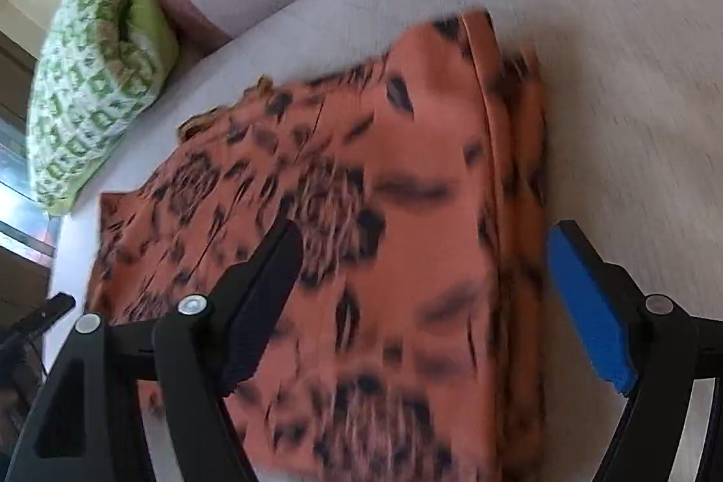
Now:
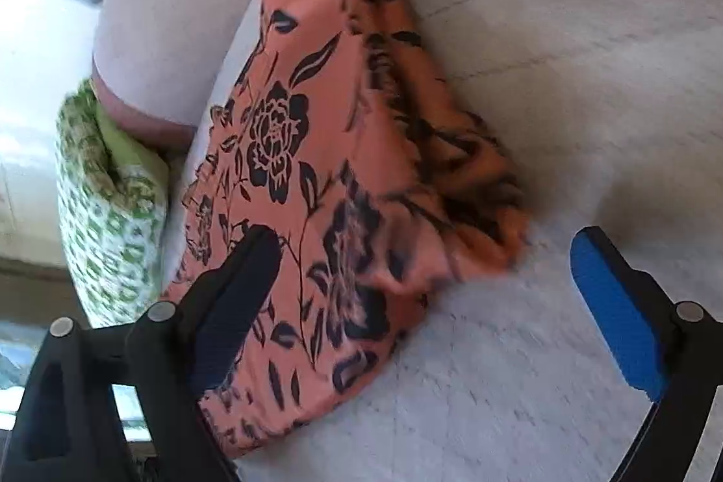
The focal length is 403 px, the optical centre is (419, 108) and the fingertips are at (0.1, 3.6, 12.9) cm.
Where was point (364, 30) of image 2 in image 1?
[498, 250]
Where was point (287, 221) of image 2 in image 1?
[305, 315]
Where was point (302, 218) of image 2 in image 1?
[325, 337]
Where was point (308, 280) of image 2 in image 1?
[304, 387]
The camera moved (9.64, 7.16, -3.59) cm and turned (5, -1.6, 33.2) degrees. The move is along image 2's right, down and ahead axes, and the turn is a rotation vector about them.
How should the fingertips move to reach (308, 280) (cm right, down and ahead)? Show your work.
Same point in image 1: (304, 387)
Lens distortion: too large to triangulate
Depth by eye ≈ 18.3 cm
Right of the camera ≈ -5.5 cm
Down from the camera ≈ 8.6 cm
Offset = (right, down, depth) - fingertips = (-5.5, 8.6, 18.3) - (0.1, 3.6, 12.9) = (-5.6, 5.0, 5.4) cm
Is that point where the fingertips would close? no
